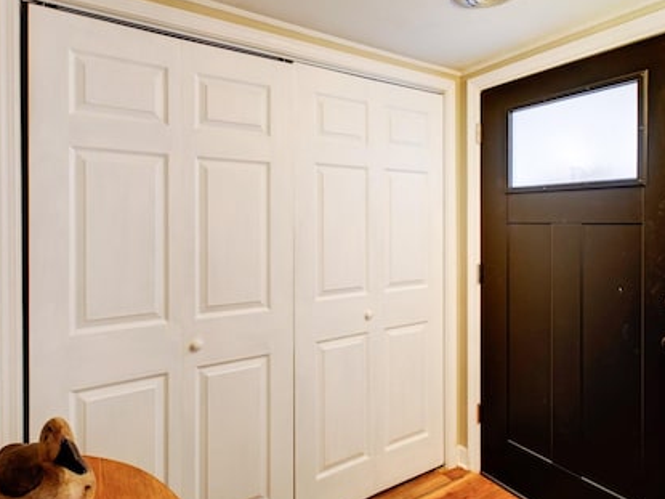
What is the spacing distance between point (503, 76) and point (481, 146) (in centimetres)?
36

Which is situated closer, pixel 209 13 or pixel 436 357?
pixel 209 13

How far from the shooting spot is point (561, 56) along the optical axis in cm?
184

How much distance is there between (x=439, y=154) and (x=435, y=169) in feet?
0.29

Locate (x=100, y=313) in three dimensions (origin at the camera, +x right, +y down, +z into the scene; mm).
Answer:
(-787, 215, 1461)

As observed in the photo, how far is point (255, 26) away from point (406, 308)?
4.88ft

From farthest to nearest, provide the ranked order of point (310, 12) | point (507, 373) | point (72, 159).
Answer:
point (507, 373) > point (310, 12) > point (72, 159)

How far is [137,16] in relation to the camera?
1.46m

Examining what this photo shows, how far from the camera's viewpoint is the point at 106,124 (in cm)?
143

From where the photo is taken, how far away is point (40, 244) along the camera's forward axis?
136 cm

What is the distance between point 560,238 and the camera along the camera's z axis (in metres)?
1.88

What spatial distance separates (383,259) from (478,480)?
1284mm

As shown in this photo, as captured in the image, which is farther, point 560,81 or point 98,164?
point 560,81

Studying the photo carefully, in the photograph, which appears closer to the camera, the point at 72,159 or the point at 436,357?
the point at 72,159

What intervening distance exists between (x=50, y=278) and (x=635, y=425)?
2.19m

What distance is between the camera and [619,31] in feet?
5.39

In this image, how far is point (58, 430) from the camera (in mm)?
861

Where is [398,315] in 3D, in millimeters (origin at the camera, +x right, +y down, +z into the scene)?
(339, 333, 2182)

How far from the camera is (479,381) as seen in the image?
2.30 metres

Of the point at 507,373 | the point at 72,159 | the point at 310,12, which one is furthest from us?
the point at 507,373

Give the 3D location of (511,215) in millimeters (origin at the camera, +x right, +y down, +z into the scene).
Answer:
(892, -169, 2086)

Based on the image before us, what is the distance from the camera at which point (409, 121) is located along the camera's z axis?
2.17 meters

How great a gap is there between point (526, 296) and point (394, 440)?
3.23 ft
